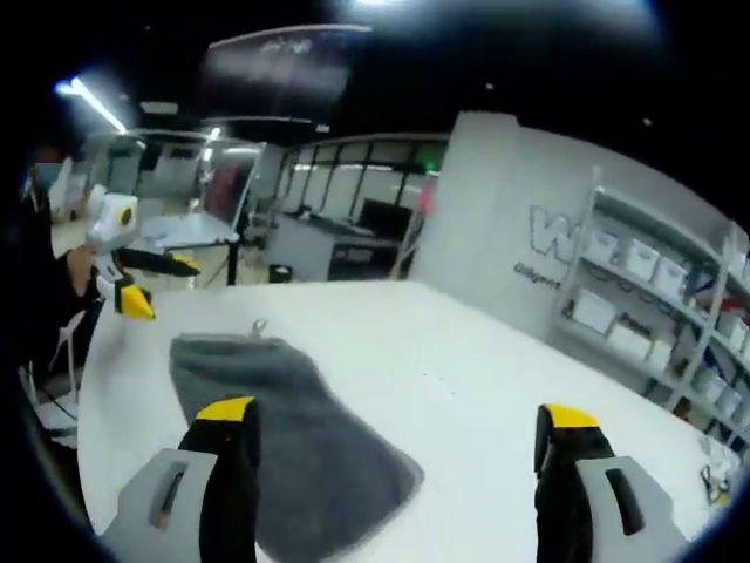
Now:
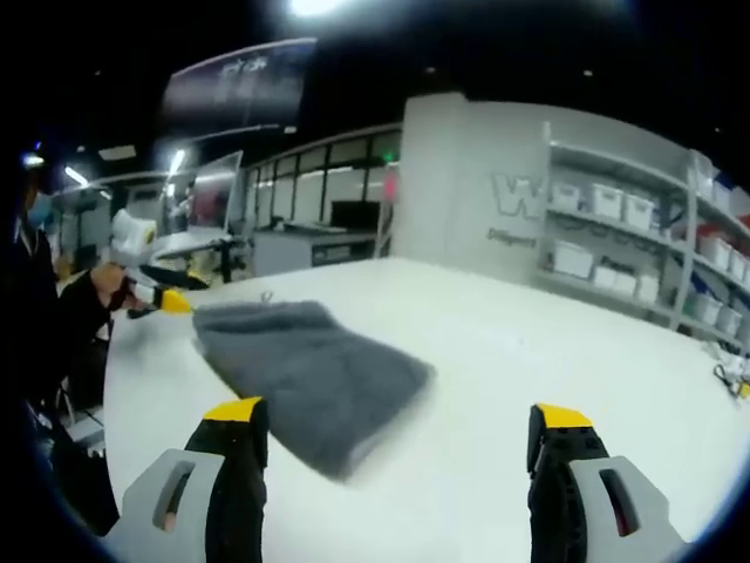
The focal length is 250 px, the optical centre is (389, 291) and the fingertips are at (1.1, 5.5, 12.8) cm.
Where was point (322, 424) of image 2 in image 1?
[290, 530]
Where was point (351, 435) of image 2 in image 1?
[317, 548]
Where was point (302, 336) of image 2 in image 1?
[285, 401]
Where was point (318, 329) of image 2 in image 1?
[304, 395]
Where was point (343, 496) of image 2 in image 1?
out of view
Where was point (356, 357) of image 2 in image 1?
[339, 452]
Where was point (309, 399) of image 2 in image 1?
[279, 498]
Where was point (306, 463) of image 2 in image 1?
[274, 557]
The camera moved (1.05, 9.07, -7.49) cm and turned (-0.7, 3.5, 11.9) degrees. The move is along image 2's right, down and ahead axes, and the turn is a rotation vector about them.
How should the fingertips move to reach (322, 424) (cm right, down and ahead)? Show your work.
Same point in image 1: (290, 530)
Lens distortion: too large to triangulate
Depth by eye: about 19.1 cm
Right of the camera: about -5.8 cm
Down from the camera: about 11.6 cm
From the fingertips = (right, down, depth) - fingertips = (-5.8, 11.6, 19.1) - (1.1, 5.5, 12.8) = (-6.9, 6.1, 6.3) cm
If I closed now, would that point be between the fingertips? no
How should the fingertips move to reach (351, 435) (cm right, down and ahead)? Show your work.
Same point in image 1: (317, 548)
Lens distortion: too large to triangulate
Depth by eye: about 18.2 cm
Right of the camera: about -3.2 cm
Down from the camera: about 12.0 cm
From the fingertips = (right, down, depth) - fingertips = (-3.2, 12.0, 18.2) - (1.1, 5.5, 12.8) = (-4.3, 6.5, 5.4) cm
If I closed now, would that point be between the fingertips? no
